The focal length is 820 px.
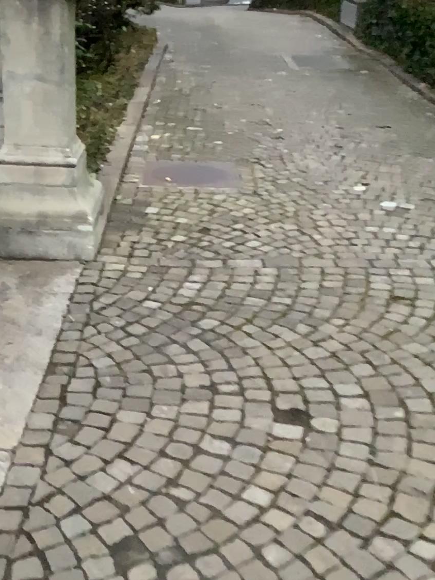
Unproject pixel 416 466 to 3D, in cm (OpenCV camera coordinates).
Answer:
(62, 55, 263)

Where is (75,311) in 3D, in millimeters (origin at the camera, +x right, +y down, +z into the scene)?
(-632, 98, 3608)

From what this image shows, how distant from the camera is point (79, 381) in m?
3.04

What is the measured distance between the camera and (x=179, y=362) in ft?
10.6

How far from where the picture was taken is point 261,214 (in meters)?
4.96

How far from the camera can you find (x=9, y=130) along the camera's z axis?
407 cm

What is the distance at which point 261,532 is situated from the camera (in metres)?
2.32

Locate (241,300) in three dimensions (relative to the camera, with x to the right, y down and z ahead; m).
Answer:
(0.11, 0.05, 3.82)

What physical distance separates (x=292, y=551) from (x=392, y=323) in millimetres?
1585

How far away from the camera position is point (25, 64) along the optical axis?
13.0 ft

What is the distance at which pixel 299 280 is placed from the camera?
4048 mm

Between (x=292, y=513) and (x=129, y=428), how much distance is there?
2.16 ft

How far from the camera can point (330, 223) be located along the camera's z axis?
16.0 feet

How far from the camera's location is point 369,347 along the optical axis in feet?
11.2
